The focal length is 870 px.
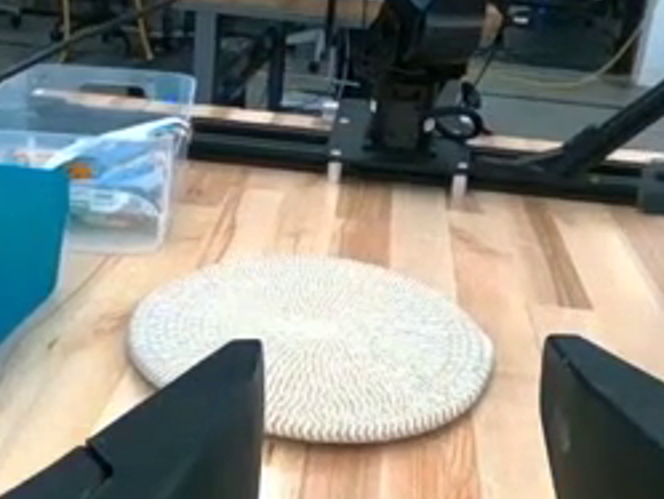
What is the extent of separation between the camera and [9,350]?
45.1 centimetres

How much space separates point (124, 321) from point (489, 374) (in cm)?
20.4

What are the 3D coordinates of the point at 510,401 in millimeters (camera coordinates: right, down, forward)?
(92, 78, 446)

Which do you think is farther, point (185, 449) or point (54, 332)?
point (54, 332)

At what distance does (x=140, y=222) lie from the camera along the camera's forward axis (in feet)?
1.970

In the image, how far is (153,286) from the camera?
535 millimetres

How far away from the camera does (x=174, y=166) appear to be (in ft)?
2.081

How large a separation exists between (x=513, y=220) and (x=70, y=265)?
1.132 feet

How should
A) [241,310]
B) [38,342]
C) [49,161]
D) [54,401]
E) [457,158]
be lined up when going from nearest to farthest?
[54,401] < [38,342] < [241,310] < [49,161] < [457,158]

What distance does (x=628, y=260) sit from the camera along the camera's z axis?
2.087 ft

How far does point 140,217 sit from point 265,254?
0.092 m

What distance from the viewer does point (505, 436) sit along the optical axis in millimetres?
419

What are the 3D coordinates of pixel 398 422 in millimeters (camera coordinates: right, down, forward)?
(31, 82, 410)

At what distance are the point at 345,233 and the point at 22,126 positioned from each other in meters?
0.269

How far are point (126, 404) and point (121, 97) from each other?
37.9cm

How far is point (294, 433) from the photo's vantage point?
1.298 feet

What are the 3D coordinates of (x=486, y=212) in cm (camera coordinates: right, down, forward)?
(12.6, -3.1, 70.9)

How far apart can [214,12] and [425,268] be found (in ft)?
5.934

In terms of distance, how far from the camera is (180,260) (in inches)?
22.48

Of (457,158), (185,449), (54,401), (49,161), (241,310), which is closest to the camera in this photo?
(185,449)

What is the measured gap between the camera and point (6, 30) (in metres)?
4.207

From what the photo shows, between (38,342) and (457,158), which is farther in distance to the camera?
(457,158)

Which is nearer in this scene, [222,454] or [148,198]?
[222,454]
